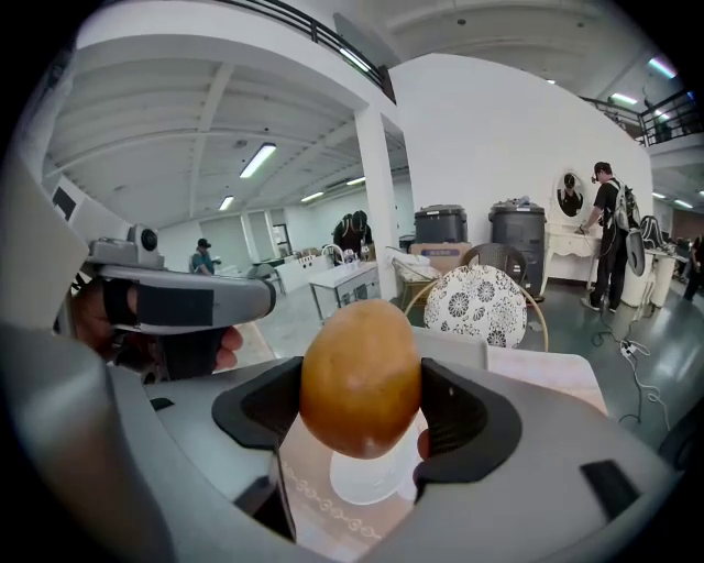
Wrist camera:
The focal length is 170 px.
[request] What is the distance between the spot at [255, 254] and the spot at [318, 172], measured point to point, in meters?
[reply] 3.38
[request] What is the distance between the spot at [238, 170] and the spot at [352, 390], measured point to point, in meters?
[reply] 4.02
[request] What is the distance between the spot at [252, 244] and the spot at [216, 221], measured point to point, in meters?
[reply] 1.39
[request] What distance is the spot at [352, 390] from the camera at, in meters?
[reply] 0.06
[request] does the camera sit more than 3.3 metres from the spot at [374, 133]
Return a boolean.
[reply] false
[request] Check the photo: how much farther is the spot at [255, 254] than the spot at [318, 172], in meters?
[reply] 1.31
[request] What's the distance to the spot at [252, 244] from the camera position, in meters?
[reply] 4.97
